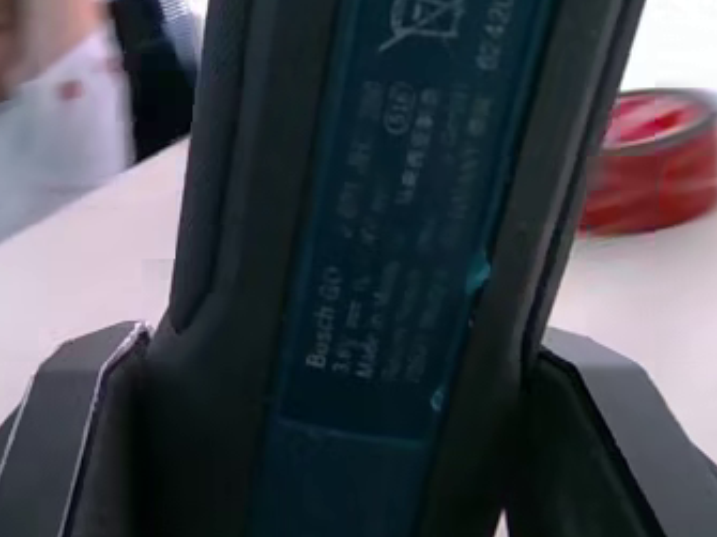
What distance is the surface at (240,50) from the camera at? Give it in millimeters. 67
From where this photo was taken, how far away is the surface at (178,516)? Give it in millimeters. 77
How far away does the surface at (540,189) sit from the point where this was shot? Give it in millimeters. 70
